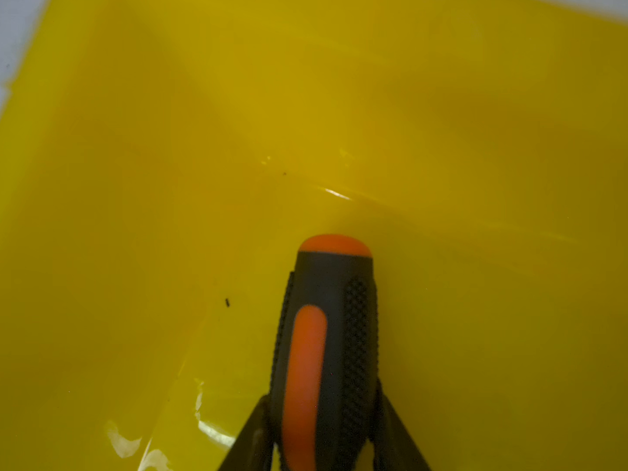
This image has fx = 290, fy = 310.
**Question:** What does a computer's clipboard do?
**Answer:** It temporarily holds copied or cut content so that it can be pasted elsewhere.

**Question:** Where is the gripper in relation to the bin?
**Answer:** The gripper's fingers are over the inside of the yellow bin.

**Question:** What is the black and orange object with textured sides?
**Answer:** A tool handle

**Question:** What distance separates the spot at 323,329 from the camera, in cm?
**Answer:** Around 7.3 cm

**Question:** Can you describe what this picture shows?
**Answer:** A gripper's dark fingers are at a black and orange handle inside a shiny yellow plastic container.

**Question:** Estimate the camera's range to the point at 251,405. In cm, please.
**Answer:** Around 10.8 cm

**Question:** Less than 10 cm from the camera: is that where the point at 386,111 is? (Y/N)
**Answer:** Y

